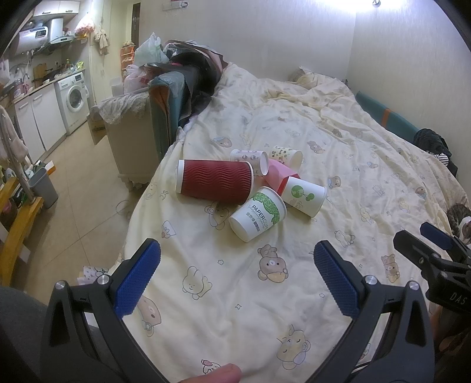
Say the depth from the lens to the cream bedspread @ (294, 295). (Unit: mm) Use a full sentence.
Relative to the camera, the cream bedspread sits at a depth of 233 mm.

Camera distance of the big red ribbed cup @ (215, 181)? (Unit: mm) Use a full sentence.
Measured from the camera, the big red ribbed cup @ (215, 181) is 304 mm away.

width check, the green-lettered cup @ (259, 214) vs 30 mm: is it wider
yes

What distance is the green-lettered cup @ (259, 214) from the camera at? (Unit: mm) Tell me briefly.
The depth of the green-lettered cup @ (259, 214) is 287 mm.

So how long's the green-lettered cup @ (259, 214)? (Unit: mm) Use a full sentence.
In the real world, the longest dimension of the green-lettered cup @ (259, 214) is about 96 mm.

